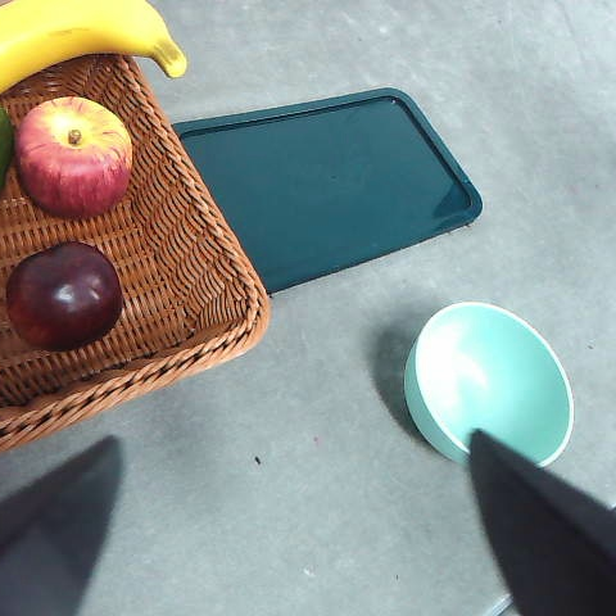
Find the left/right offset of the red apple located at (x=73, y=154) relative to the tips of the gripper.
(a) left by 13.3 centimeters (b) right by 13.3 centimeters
a
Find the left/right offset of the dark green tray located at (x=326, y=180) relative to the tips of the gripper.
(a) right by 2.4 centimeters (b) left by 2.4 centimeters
a
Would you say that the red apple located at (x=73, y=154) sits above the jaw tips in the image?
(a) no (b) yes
b
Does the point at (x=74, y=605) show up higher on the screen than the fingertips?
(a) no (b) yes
a
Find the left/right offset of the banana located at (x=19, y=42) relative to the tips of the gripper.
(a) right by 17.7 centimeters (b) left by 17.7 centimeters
b
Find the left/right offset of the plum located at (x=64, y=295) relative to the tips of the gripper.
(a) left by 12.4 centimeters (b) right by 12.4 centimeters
a
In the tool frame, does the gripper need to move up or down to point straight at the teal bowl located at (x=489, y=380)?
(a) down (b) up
a
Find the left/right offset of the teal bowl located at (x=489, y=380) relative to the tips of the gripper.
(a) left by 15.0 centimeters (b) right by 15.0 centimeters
b
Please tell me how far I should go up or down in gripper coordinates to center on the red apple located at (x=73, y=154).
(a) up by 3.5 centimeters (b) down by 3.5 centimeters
a
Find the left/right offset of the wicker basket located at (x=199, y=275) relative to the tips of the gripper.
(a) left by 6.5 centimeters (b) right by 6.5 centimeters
a
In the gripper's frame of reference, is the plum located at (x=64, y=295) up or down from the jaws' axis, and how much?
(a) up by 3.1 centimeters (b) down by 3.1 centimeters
b
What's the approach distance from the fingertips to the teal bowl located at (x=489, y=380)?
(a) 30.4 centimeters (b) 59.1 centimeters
a
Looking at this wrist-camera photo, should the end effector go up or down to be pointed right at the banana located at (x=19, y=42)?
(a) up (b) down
a
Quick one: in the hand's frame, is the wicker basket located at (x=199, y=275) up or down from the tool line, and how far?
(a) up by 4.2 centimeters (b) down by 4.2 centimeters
b
